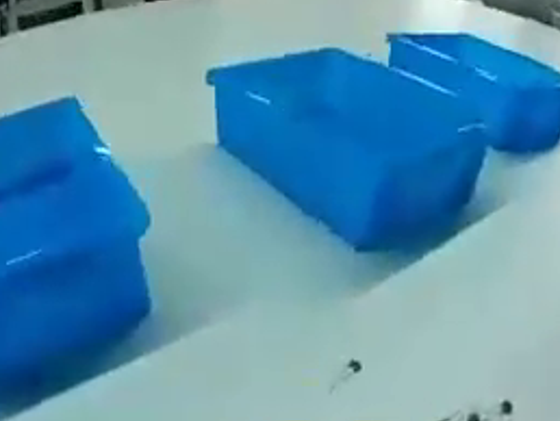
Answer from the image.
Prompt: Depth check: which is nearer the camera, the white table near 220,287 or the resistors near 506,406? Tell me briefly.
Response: It looks like the resistors is nearer.

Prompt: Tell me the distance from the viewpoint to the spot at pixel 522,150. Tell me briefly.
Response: I'd estimate 337 millimeters.

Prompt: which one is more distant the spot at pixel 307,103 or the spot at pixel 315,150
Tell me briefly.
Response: That would be the spot at pixel 307,103.

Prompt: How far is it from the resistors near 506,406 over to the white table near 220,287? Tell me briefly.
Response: Roughly 139 millimeters.

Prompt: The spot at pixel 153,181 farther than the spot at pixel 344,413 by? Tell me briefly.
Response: Close to 134 millimeters.

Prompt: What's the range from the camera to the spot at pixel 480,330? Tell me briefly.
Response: Maybe 189 millimeters.

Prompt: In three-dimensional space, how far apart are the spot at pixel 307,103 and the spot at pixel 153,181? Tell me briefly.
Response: It's about 142 millimeters.

